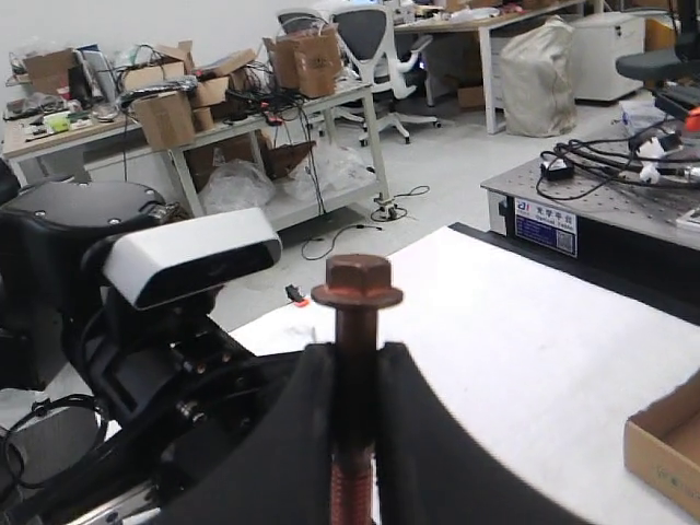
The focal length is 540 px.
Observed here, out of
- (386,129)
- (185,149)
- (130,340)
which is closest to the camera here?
(130,340)

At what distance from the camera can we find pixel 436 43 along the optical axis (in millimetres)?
4518

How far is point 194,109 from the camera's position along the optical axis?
244.9cm

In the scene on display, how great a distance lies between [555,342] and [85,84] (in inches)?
145.38

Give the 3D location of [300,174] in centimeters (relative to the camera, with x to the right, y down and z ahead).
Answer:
(-30.0, -35.0, 291.6)

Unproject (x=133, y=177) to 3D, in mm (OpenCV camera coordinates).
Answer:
(-1159, -317, 2803)

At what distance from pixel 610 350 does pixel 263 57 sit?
2.94m

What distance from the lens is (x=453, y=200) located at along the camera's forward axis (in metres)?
2.95

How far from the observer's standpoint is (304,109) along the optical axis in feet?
8.73

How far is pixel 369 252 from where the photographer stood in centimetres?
260.1

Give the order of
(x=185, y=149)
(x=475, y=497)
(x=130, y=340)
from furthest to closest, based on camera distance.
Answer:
(x=185, y=149) → (x=130, y=340) → (x=475, y=497)

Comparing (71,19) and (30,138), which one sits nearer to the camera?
(30,138)

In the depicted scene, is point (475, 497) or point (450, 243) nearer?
point (475, 497)

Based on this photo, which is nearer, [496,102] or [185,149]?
[185,149]

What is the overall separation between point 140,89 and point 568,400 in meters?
2.28

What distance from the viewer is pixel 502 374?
1.925ft

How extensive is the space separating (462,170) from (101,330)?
10.619 feet

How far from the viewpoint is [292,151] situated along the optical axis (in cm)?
305.0

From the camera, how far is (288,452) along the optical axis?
76mm

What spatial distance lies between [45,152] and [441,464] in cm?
306.3

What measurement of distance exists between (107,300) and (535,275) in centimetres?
63.7

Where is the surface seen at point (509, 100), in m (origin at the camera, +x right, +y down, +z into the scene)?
(1.052, -0.942, 3.643)

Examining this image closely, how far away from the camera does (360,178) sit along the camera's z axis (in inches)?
115.97
